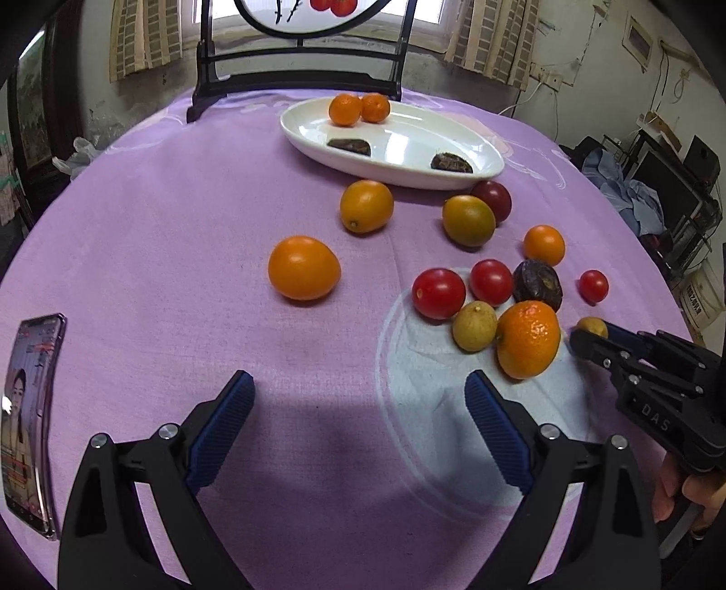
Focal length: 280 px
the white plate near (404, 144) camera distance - 299 millimetres
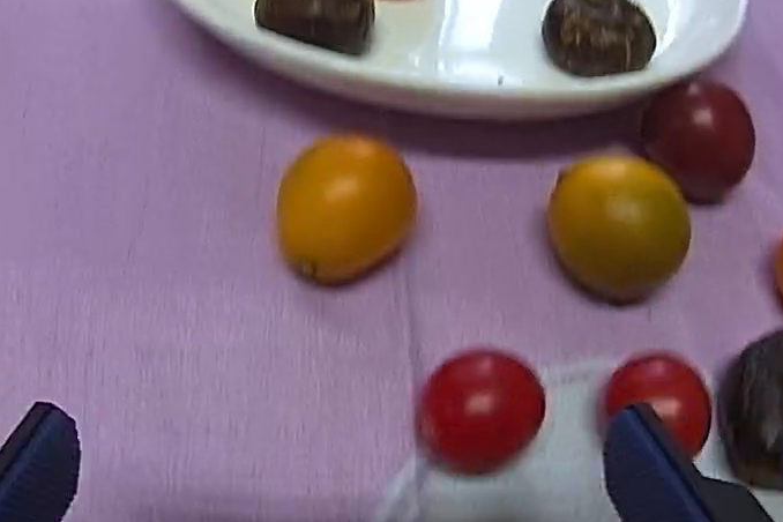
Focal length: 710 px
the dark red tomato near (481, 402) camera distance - 151 millimetres
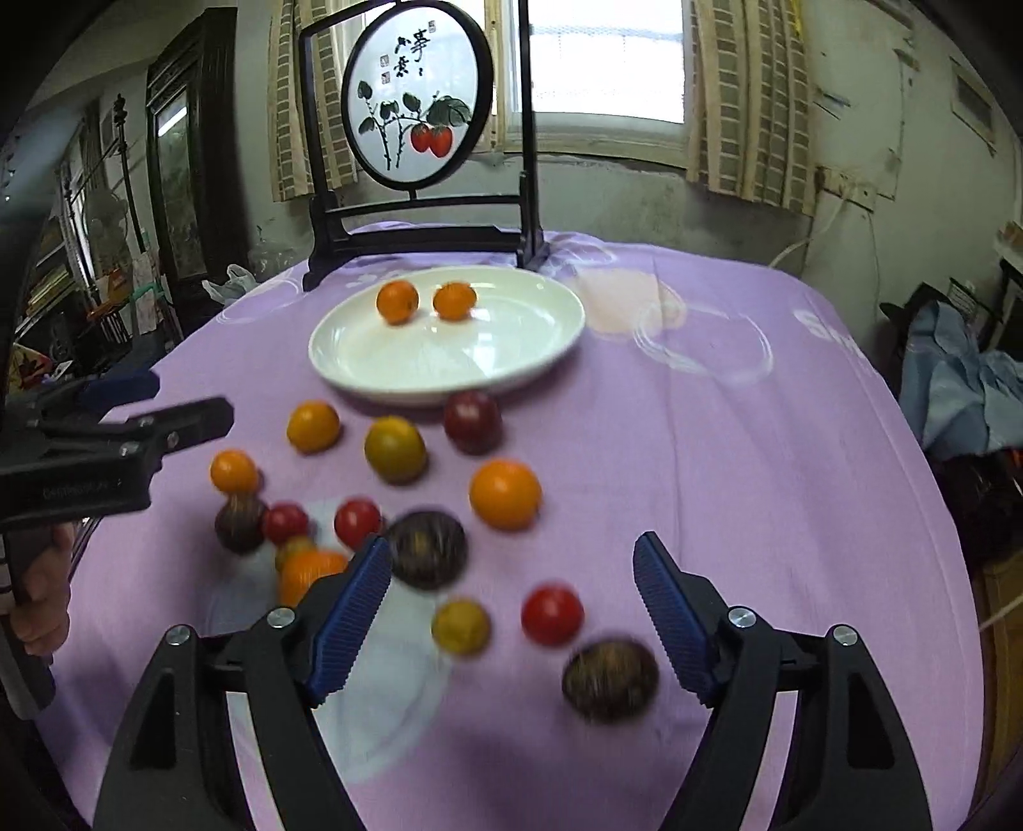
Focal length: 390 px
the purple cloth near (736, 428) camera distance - 260 millimetres
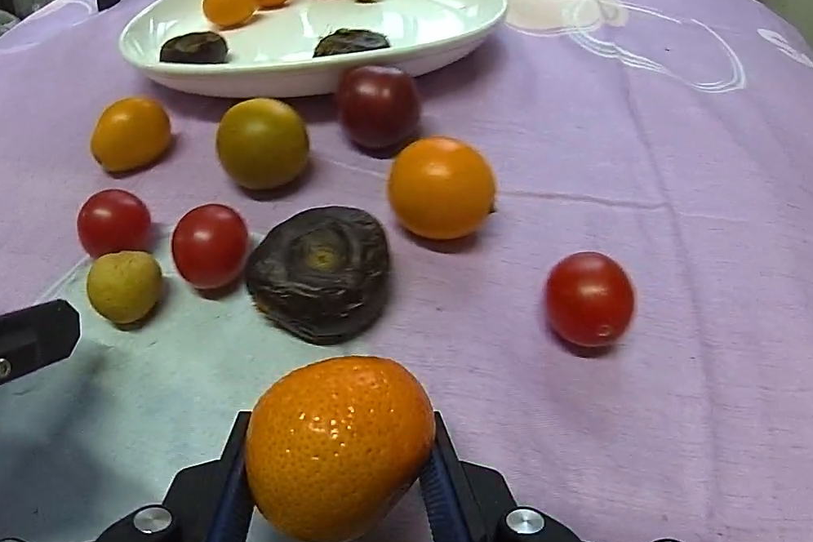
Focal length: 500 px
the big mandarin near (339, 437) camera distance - 89 millimetres
